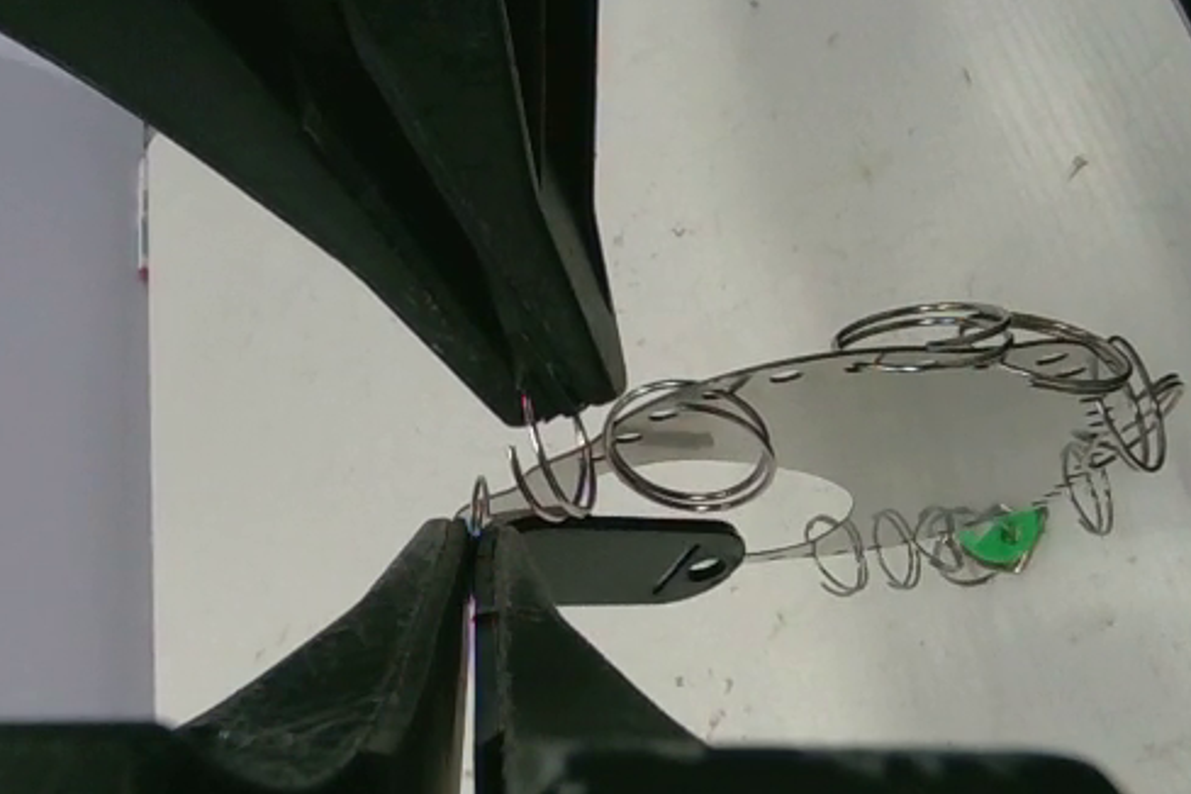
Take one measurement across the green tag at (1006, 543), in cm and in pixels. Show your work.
Actual size ≈ 2.1 cm
Opposite edges: (972, 558), (1044, 528)
Size in the image = √((1044 - 972)² + (558 - 528)²) = 78 px
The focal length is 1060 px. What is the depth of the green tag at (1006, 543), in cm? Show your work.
Depth = focal length × actual size / size in the image = 1060 × 2.1 / 78 = 28.5 cm
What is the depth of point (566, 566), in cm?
15.8
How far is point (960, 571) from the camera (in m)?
0.307
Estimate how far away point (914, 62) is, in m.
0.343
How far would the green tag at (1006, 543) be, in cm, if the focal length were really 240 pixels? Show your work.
Depth = focal length × actual size / size in the image = 240 × 2.1 / 78 = 6.5 cm
